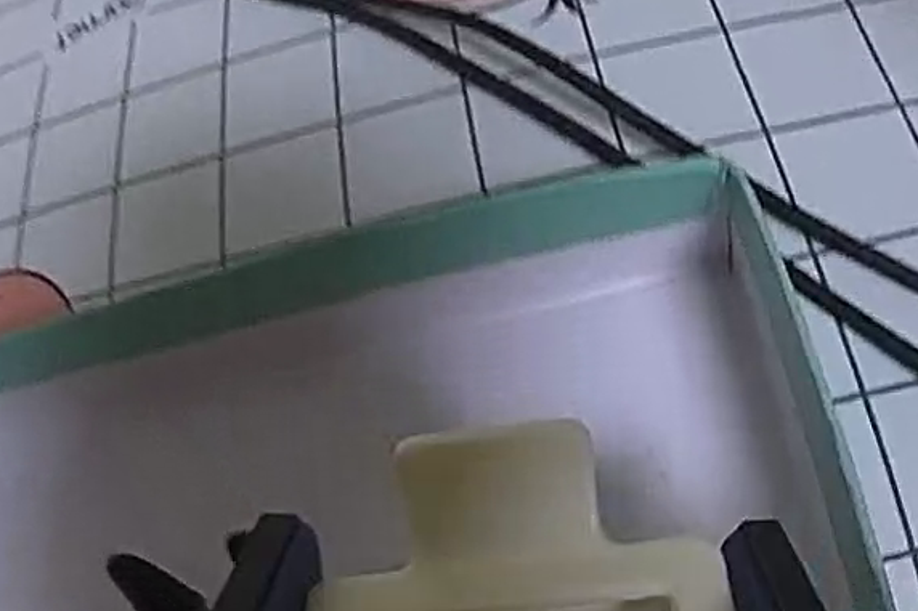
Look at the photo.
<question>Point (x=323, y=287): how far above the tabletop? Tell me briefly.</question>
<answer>Point (x=323, y=287) is 21 mm above the tabletop.</answer>
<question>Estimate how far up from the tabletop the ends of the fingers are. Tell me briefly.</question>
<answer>The tool tip's height over the tabletop is 36 mm.</answer>
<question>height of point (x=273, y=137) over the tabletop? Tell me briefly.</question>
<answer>Relative to the tabletop, the height of point (x=273, y=137) is 0 mm.</answer>
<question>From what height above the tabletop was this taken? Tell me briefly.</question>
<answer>The lens's height over the tabletop is 165 mm.</answer>
